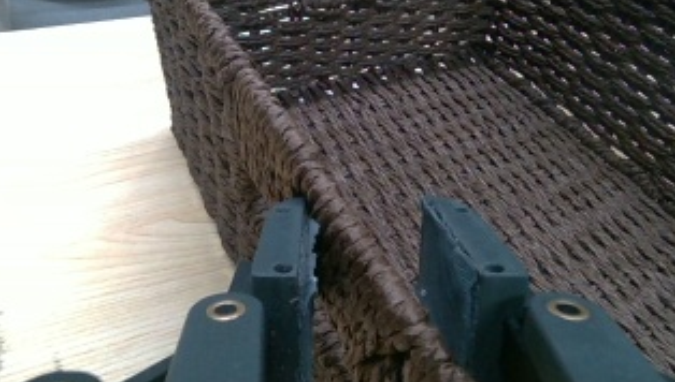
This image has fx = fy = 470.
Any idea how far the spot at 508,342 is from the spot at 196,265 in mm? -> 178 millimetres
Could you work out the distance between the spot at 207,35 and the spot at 656,1 in mm? -> 254 millimetres
the depth at the spot at 207,35 in mm? -> 154 millimetres
Quick sanity check: the spot at 508,342 more than 200 millimetres out from the camera? Reply YES or NO. -> NO
How far does the camera sit from the spot at 102,329 in mm? -> 193 millimetres
